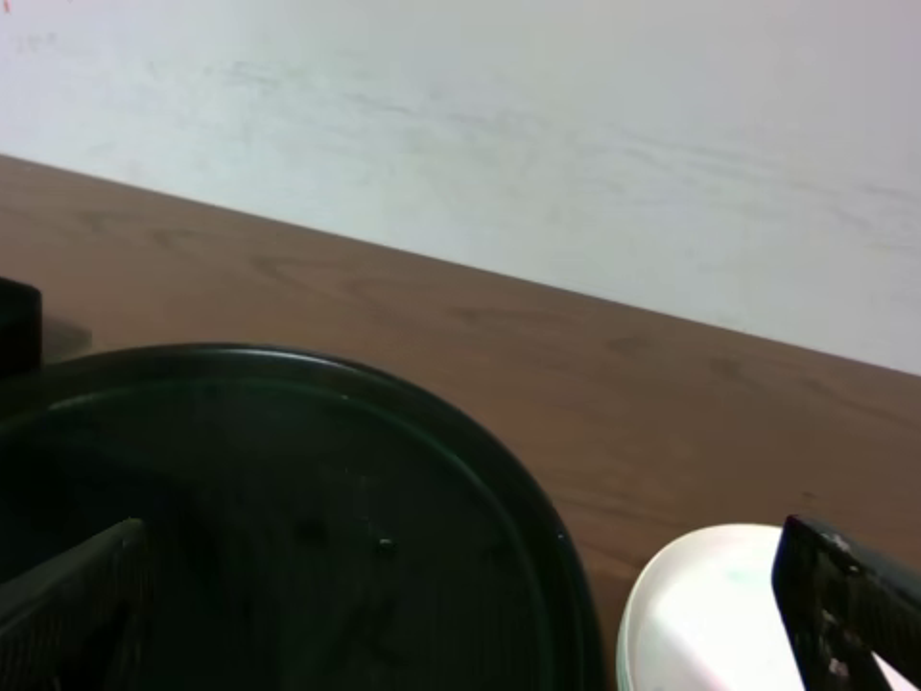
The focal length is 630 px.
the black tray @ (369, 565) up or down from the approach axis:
Down
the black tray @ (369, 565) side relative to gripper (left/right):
Left
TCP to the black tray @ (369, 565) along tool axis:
16.1 centimetres
